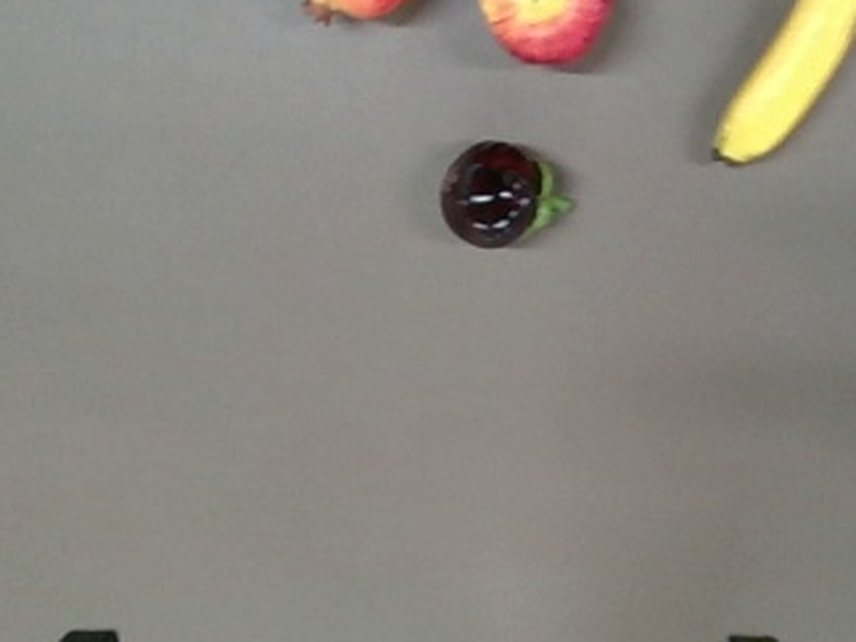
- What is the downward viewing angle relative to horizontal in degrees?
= 71
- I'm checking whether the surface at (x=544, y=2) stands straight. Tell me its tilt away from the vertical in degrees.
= 88
